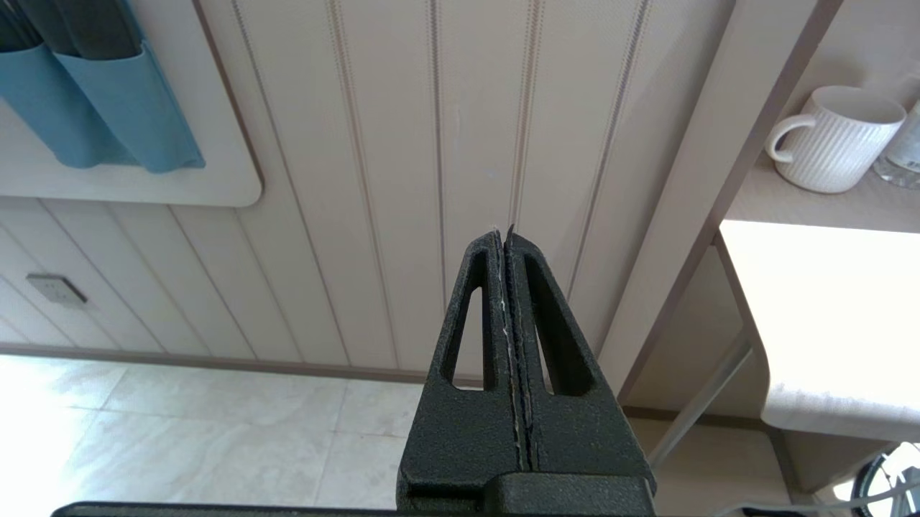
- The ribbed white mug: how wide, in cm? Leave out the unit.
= 12.0
